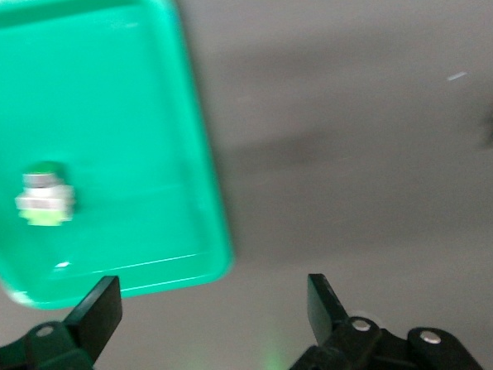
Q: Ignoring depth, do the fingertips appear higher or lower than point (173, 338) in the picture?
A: The fingertips are higher in the picture.
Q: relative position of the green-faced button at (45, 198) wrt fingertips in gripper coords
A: 7 inches left, 1 inch up and 6 inches forward, relative to the hand.
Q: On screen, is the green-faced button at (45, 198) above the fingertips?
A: Yes.
